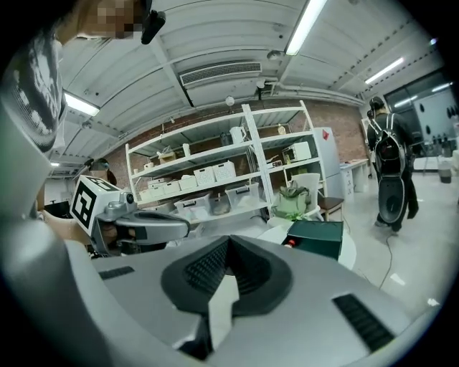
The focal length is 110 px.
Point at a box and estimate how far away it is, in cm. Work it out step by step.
Location: (242, 195)
Edges: (228, 198), (258, 192)
Apparent size = sqrt((258 - 228)^2 + (198 - 192)^2) = 31 px
Physical size ≈ 37.4 cm
Depth = focal length * physical size / apparent size = 110 * 37.4 / 31 = 132.7 cm
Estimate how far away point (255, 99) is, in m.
1.893
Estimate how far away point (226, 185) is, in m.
1.849
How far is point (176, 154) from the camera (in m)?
1.460
